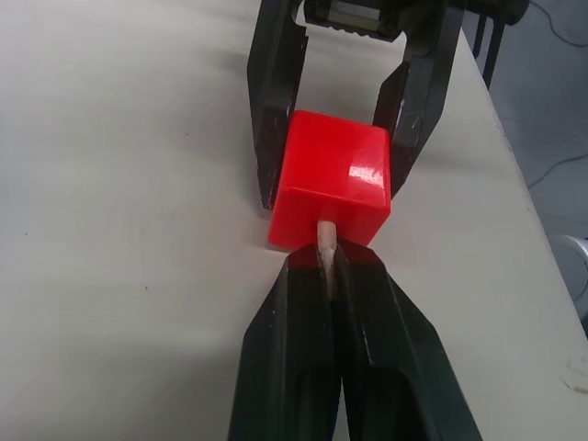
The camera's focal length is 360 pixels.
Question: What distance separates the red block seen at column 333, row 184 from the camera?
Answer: 3.7 inches

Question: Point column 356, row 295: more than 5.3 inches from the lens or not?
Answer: No

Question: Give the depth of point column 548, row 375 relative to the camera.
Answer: 4.2 inches

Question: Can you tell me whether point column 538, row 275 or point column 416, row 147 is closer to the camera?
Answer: Point column 416, row 147

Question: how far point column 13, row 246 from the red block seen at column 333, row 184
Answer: 3.7 inches

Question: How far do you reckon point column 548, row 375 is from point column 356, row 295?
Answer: 3.2 inches

